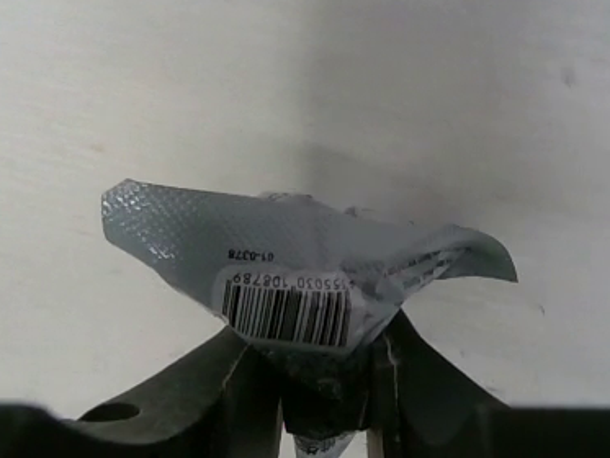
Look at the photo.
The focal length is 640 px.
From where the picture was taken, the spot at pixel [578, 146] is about 13 cm away.
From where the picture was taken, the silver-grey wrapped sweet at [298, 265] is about 12 cm away.
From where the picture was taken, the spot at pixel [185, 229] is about 11 cm away.
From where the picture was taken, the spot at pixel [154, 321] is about 20 cm away.
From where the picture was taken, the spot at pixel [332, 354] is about 11 cm away.
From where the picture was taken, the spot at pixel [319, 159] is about 15 cm away.
